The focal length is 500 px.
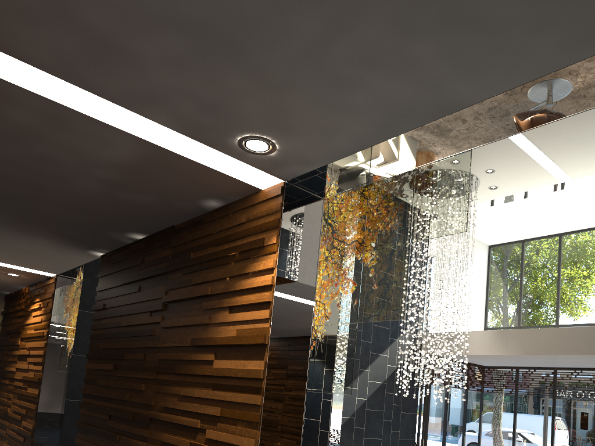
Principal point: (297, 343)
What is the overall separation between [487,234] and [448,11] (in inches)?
455

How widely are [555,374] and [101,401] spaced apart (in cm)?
1014

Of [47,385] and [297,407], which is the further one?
[47,385]

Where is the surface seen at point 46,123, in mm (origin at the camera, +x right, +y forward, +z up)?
(-1207, 2412, 1059)

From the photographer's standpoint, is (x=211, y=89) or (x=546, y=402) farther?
(x=546, y=402)

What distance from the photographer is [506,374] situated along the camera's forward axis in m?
12.2

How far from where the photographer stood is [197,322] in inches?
129

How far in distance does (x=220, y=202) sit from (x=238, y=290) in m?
0.65

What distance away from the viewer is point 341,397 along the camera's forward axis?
9.29 metres

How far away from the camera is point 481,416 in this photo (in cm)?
1246

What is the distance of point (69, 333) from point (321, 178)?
180 inches

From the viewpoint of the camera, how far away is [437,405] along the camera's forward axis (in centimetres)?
1130

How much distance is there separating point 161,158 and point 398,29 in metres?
1.50

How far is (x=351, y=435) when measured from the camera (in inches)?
372

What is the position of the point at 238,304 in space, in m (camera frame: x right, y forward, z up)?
(-0.35, 2.94, 0.23)

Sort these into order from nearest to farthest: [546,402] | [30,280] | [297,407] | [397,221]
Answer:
1. [297,407]
2. [397,221]
3. [30,280]
4. [546,402]

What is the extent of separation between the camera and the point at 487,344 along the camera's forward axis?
10137 mm

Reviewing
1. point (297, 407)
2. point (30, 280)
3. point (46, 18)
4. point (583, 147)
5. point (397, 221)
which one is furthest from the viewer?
point (583, 147)

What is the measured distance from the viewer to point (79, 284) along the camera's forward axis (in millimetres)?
6255

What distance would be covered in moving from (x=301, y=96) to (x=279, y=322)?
1.17 meters

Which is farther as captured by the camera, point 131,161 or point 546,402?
point 546,402

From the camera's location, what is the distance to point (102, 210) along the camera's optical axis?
3.59 metres

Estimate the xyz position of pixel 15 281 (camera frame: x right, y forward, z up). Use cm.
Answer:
(-385, 686, 84)
